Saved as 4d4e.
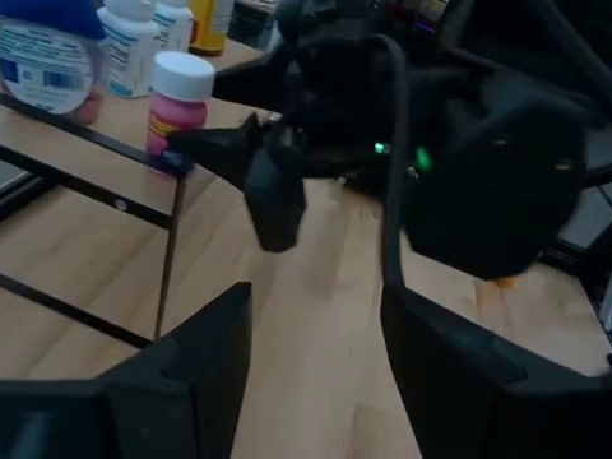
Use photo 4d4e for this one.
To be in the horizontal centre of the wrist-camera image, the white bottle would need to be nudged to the right.
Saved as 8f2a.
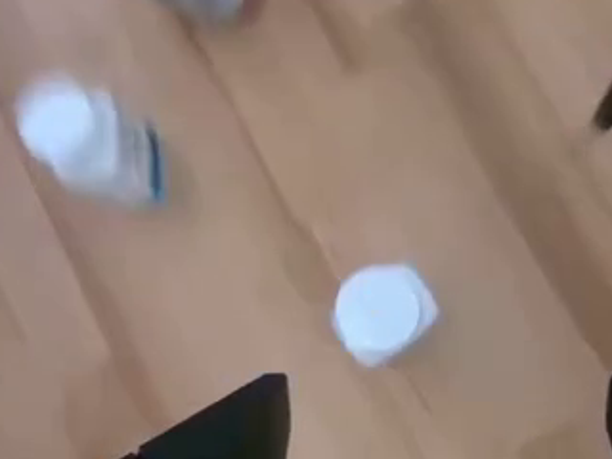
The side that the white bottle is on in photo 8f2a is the left.
